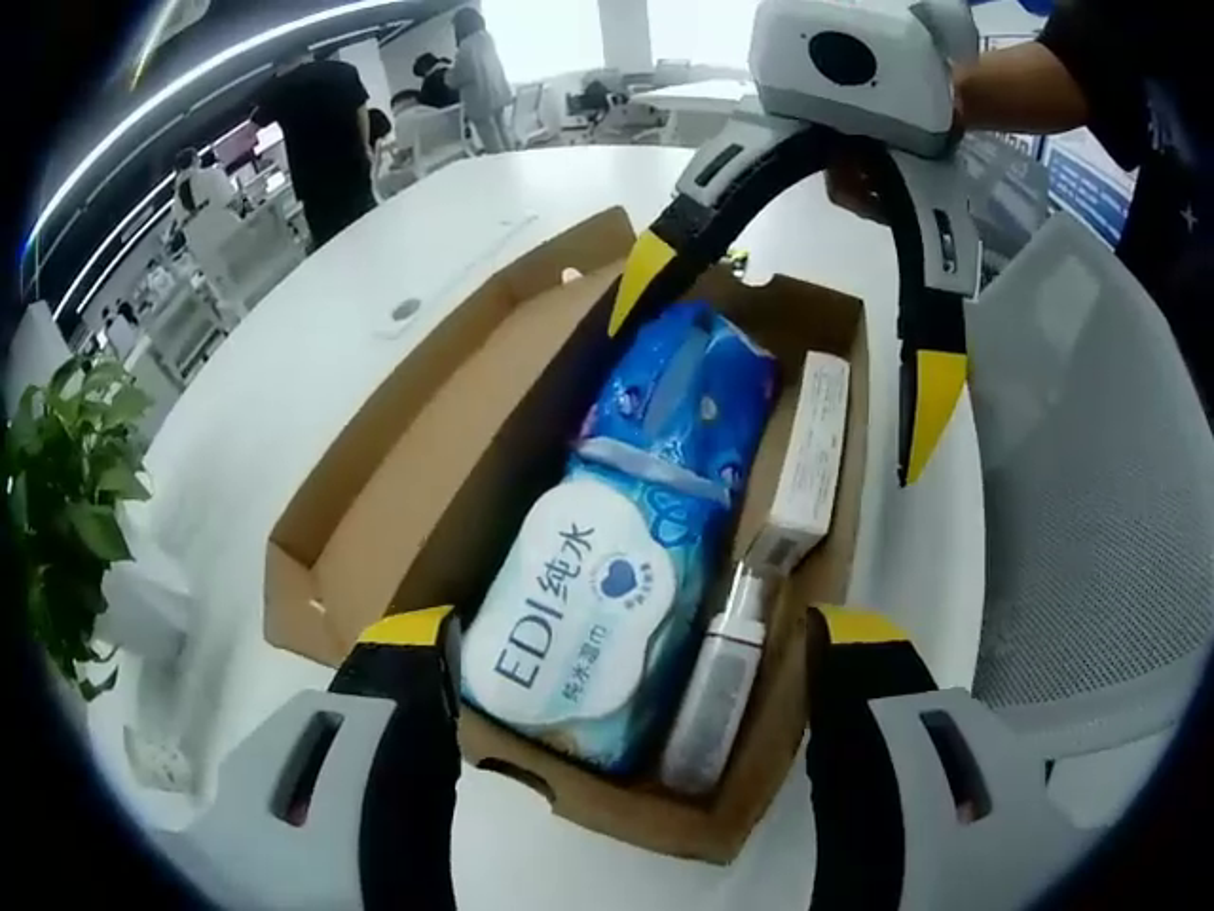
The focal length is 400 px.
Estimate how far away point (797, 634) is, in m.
0.14
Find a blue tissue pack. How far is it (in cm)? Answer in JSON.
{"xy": [579, 644], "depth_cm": 14.2}
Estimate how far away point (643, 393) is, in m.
0.22
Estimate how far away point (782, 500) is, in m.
0.17
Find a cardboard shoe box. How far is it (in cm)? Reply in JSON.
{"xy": [403, 520], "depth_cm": 17.4}
